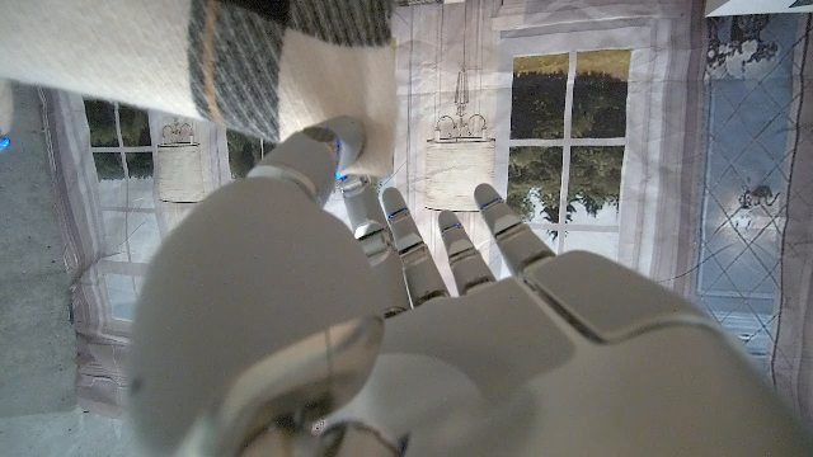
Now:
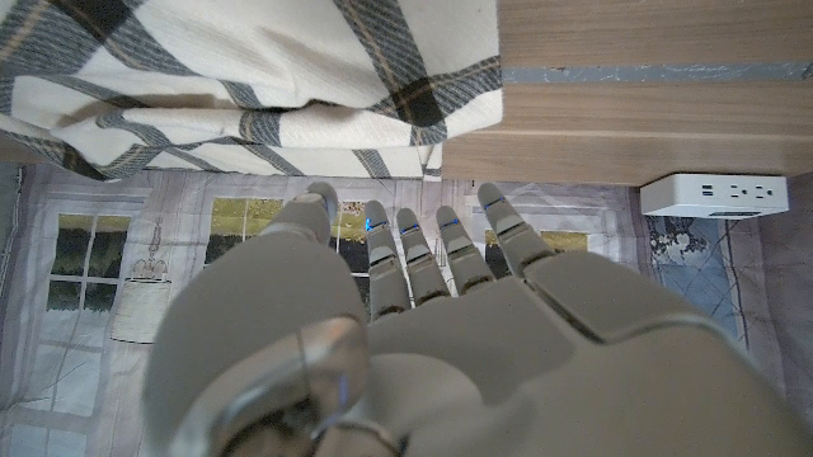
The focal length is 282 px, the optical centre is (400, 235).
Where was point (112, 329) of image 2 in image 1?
[159, 192]
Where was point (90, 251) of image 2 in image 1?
[119, 122]
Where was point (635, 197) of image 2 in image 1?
[699, 1]
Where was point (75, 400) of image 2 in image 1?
[146, 252]
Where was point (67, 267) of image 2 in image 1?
[103, 139]
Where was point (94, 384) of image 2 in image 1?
[157, 239]
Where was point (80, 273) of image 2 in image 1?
[116, 144]
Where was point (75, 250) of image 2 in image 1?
[105, 122]
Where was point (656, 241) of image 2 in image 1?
[714, 52]
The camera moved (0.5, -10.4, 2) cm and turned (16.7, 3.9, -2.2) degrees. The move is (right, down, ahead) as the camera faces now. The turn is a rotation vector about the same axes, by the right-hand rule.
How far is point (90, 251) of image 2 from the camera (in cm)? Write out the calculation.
Match in image 1: (119, 122)
Lens distortion: small, but non-square pixels can throw off triangulation
Depth by eye ≈ 59.7 cm
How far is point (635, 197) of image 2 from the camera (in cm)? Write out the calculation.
Match in image 1: (699, 1)
Lens distortion: small, but non-square pixels can throw off triangulation
Depth by eye ≈ 48.2 cm
